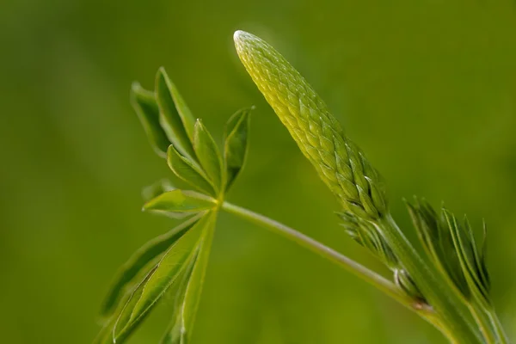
**Report the depth value at the narrow leaf blade seen at 158,281. No need to be exact. Don't use digits.**
Twenty-two centimetres

**How far from the leaf cluster seen at 453,250 is the narrow leaf blade seen at 158,281? No need to be exact. Don't use digits.**
Eight centimetres

**Quick question, how long is the narrow leaf blade seen at 158,281? No need to be exact. Don't use digits.**
Four centimetres

**How far from the camera would you say the leaf cluster seen at 453,250 is? No need to be exact. Don't use digits.**
Twenty-one centimetres

**Can the hand, opened 3 centimetres, get around the leaf cluster seen at 453,250? Write 1 for yes and 0 for no.**
1

